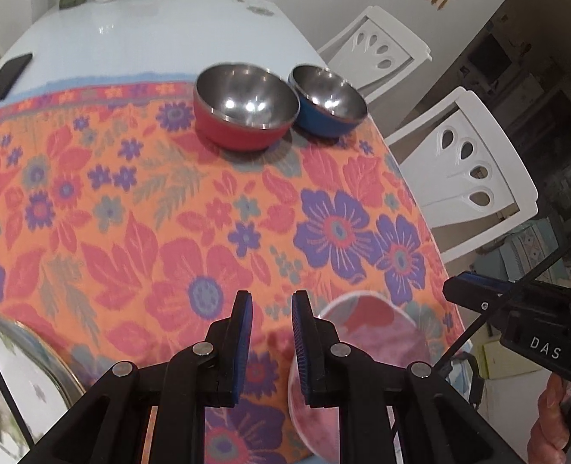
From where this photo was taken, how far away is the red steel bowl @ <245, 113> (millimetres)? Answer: 302
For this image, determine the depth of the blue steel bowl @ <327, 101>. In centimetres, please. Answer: 36.1
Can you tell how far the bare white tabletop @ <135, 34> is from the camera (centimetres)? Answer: 35.5
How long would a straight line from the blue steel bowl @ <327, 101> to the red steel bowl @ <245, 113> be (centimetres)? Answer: 13.7
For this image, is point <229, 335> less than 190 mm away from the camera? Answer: Yep.
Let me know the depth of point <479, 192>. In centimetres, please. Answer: 50.1
